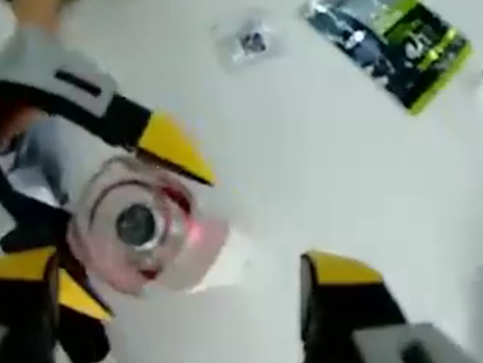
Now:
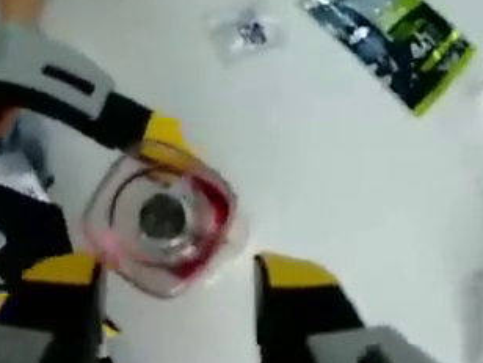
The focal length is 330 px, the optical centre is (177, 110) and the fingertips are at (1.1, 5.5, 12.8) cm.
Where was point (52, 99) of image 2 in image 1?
[63, 100]
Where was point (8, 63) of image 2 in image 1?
[25, 67]
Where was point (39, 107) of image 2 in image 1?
[52, 108]
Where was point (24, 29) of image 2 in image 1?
[41, 34]
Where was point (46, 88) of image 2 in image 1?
[58, 90]
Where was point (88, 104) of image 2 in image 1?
[95, 105]
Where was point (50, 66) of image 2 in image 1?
[62, 71]
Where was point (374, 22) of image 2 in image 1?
[369, 26]
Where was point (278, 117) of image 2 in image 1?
[278, 120]
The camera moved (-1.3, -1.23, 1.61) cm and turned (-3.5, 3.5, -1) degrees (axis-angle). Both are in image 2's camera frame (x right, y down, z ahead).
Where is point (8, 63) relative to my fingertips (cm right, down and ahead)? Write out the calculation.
In image 1: (25, 67)
Lens distortion: large, but it mostly cancels out here
Corrected for the turn = (25, 67) rotated by (3.5, -3.5, 1) degrees = (-1, 42)
Shift in y = 42 - 63 = -21 px
Pixels from centre = 42 - 110 = -68 px
Depth = (focal length * move down - pixels from centre * move ahead) / shift = (330 * (-1.23) - (-68) * 1.61) / (-21) = (-405.9 - (-109.48)) / (-21) = -296.42 / (-21) = 14.1 cm
Right of the camera: about -8.0 cm
Down from the camera: about -2.2 cm
From the fingertips = (right, down, depth) - fingertips = (-8.0, -2.2, 14.1) - (1.1, 5.5, 12.8) = (-9.1, -7.7, 1.3) cm
Would the fingertips close on that exact spot? no
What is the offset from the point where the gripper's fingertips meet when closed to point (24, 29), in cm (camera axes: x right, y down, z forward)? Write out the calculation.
In image 1: (41, 34)
Lens distortion: too large to triangulate
Depth: about 14.3 cm
Right of the camera: about -7.4 cm
Down from the camera: about -3.9 cm
From the fingertips = (right, down, depth) - fingertips = (-7.4, -3.9, 14.3) - (1.1, 5.5, 12.8) = (-8.5, -9.4, 1.5) cm
Would the fingertips close on that exact spot? no
